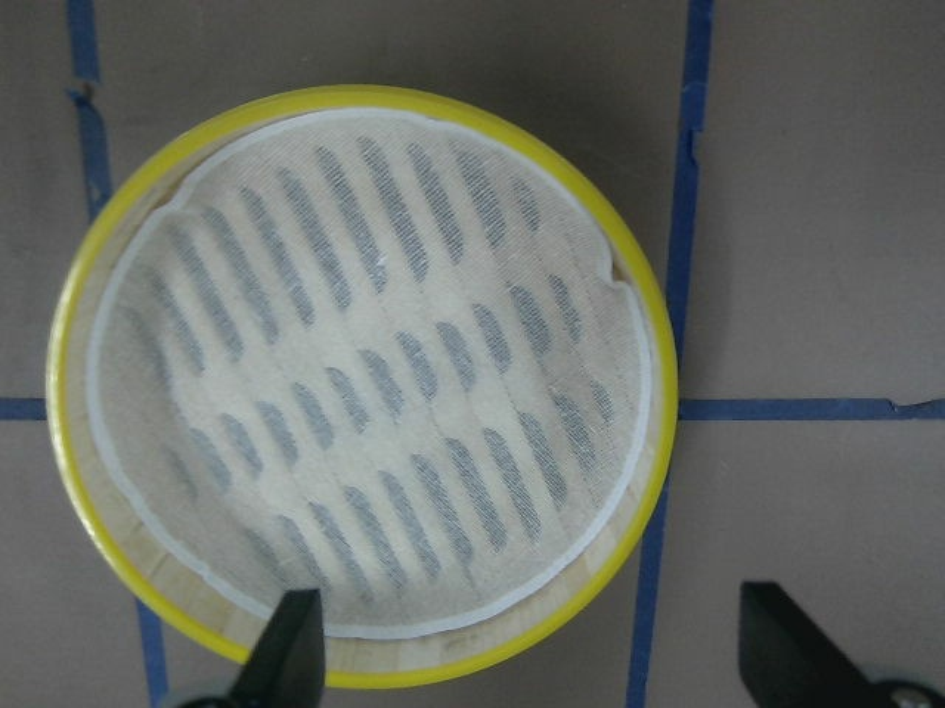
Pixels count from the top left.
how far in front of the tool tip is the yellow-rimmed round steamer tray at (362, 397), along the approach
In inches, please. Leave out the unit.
4.9

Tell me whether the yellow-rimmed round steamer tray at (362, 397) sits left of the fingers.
yes

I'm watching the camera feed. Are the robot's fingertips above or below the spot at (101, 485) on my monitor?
below

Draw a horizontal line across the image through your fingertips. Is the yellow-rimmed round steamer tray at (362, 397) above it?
yes

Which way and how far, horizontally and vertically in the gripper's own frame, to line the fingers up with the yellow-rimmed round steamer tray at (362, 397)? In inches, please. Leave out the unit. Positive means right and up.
[-2.3, 1.0]

